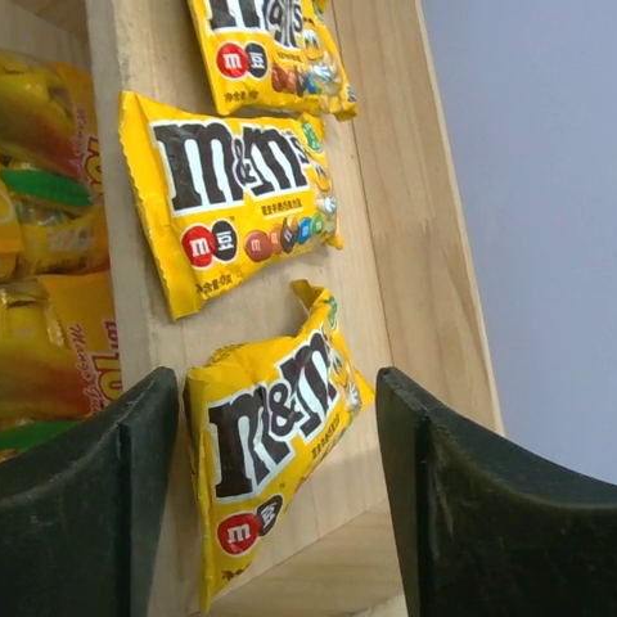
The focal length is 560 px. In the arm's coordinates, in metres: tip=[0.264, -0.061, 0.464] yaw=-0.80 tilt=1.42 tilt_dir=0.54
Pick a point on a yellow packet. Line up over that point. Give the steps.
Yellow packet: at (278, 391)
Going straight down, the gripper lands at: (275, 374)
Offset right in the picture ≈ 0.001 m
Offset up in the picture ≈ -0.004 m
Picture right, in the arm's axes = (cos(yaw), sin(yaw)) = (cos(-0.80), sin(-0.80)) = (0.697, -0.717)
Picture up, in the arm's axes = (-sin(yaw), cos(yaw)) = (0.717, 0.697)
Move = offset right × picture right + offset up × picture up = 0.001 × (0.697, -0.717) + (-0.004) × (0.717, 0.697) = (-0.002, -0.004) m
Target = tip + move = (0.264, -0.061) + (-0.002, -0.004) = (0.262, -0.065) m
Distance to move = √((-0.002)² + (-0.004)²) = 0.004 m
Lined up to begin with (within 0.02 m)? 0.004 < 0.02, so yes
